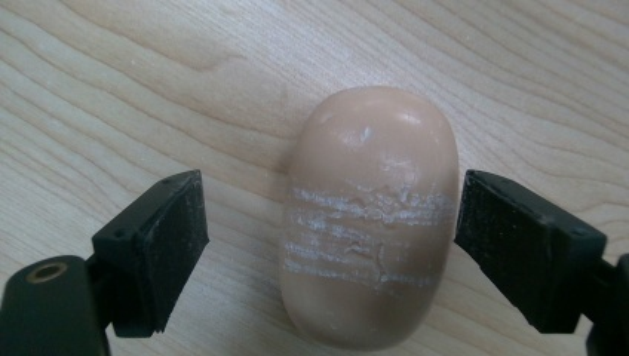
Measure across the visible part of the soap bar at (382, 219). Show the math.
Actual size ≈ 5.1 cm
Opposite edges: (285, 205), (454, 230)
Size in pixels = √((454 - 285)² + (230 - 205)²) = 171 px
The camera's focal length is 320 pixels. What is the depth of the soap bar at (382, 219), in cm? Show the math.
Depth = focal length × actual size / size in pixels = 320 × 5.1 / 171 = 9.5 cm
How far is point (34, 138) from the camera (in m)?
0.124
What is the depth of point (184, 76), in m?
0.121
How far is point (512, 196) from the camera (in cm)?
7.8
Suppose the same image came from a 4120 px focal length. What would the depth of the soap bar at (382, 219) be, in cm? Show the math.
Depth = focal length × actual size / size in pixels = 4120 × 5.1 / 171 = 122.9 cm
